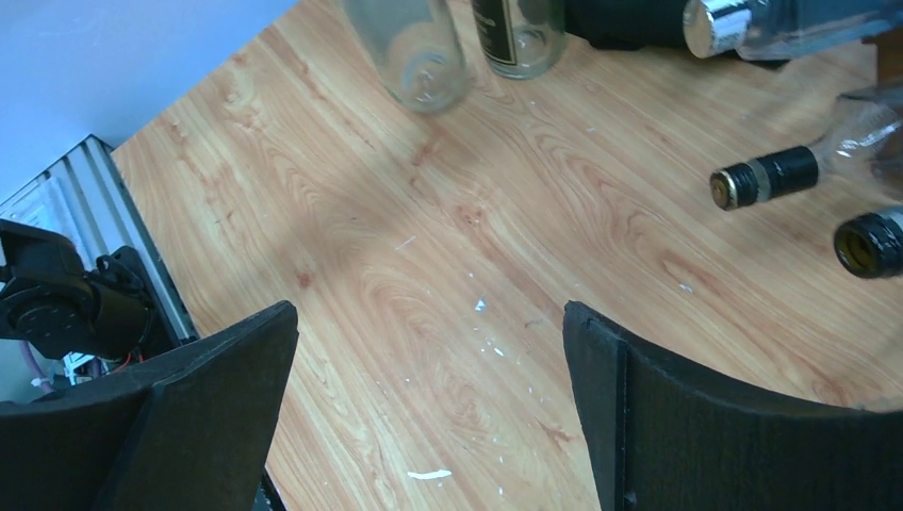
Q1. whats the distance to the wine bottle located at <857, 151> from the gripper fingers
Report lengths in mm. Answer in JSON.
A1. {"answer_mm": 286}

